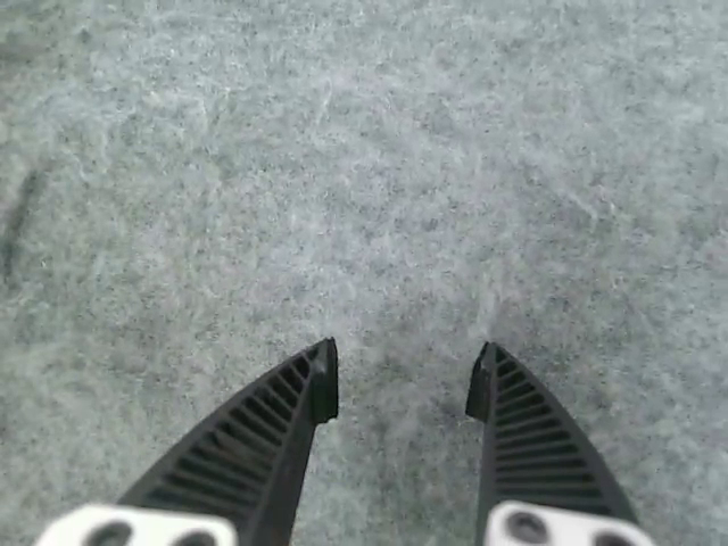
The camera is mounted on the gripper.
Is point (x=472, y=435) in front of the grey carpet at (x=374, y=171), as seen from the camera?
Yes
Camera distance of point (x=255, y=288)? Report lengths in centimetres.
It's 17.4 cm away.
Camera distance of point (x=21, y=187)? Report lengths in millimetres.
Roughly 188 mm from the viewpoint.
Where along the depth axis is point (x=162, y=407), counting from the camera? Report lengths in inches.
The depth is 6.3 in.
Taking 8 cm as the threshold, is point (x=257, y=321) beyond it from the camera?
Yes
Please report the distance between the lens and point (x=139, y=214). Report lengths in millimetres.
About 184 mm from the camera.
